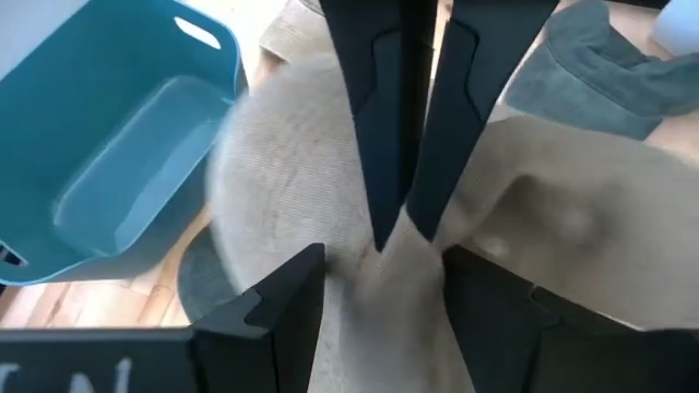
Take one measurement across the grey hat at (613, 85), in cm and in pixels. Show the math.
Actual size ≈ 15.7 cm
Opposite edges: (539, 45), (669, 115)
Size in pixels = √((669 − 539)² + (115 − 45)²) = 148 px
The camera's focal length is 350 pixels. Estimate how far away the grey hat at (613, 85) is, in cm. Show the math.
Depth = focal length × actual size ÷ size in pixels = 350 × 15.7 ÷ 148 = 37.1 cm
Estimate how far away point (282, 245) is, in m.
0.118
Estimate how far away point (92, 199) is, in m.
0.401
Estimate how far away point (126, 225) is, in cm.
39.1
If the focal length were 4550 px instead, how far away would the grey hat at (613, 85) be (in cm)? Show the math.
Depth = focal length × actual size ÷ size in pixels = 4550 × 15.7 ÷ 148 = 482.7 cm
